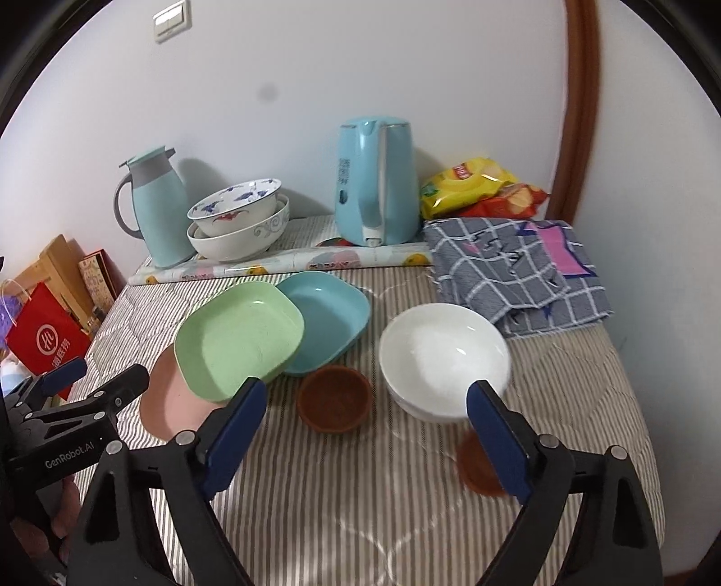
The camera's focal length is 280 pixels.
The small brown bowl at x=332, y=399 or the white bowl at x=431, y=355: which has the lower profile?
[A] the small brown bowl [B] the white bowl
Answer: [A]
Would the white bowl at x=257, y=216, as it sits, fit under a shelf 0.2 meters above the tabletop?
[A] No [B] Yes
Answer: [B]
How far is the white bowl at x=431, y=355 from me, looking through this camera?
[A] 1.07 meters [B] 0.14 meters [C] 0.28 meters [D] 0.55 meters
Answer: [C]
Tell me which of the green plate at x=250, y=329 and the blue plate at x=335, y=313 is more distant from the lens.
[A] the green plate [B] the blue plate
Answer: [B]
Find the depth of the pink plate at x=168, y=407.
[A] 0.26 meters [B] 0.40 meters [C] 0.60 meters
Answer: [A]
